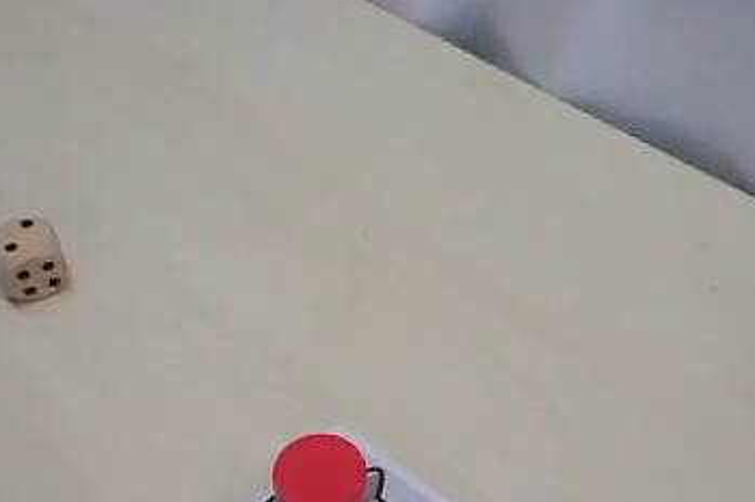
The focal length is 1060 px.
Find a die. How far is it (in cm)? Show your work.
Pixel: (27, 256)
Edge pixels: (15, 219), (41, 297)
Size in pixels = √((41 − 15)² + (297 − 219)²) = 82 px
True size ≈ 3.8 cm
Distance = focal length × true size / size in pixels = 1060 × 3.8 / 82 = 49.1 cm
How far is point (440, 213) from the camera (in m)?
0.55
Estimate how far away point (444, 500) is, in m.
0.44
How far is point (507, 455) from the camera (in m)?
0.45
